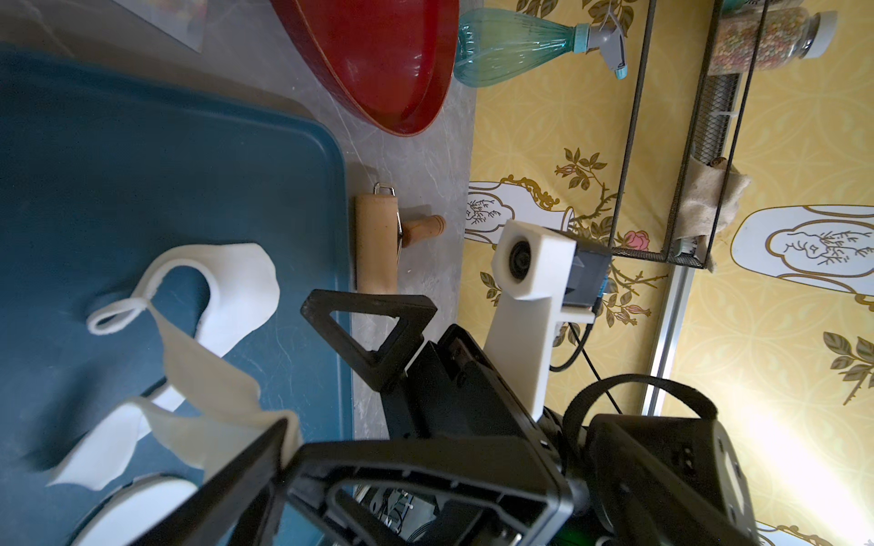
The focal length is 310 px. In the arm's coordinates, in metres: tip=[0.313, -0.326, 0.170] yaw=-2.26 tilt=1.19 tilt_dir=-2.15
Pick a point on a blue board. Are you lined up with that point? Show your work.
Blue board: pixel (141, 167)
Where the gripper would land if lowered straight down: (438, 436)
Gap right in the picture ≈ 0.020 m, after correcting for the viewing angle (in raw pixels, the point is left of the landing spot)
Gap up in the picture ≈ 0.071 m
Picture right, in the arm's axes = (cos(yaw), sin(yaw)) = (cos(-2.26), sin(-2.26)) = (-0.636, -0.772)
Picture up, in the arm's axes = (-sin(yaw), cos(yaw)) = (0.772, -0.636)
Move = gap right × picture right + gap up × picture up = 0.020 × (-0.636, -0.772) + 0.071 × (0.772, -0.636) = (0.042, -0.061) m
New position = tip + move = (0.313, -0.326) + (0.042, -0.061) = (0.355, -0.387) m
Distance to move = √(0.042² + (-0.061)²) = 0.074 m
Lined up (within 0.02 m)? 0.074 ≥ 0.02, so no
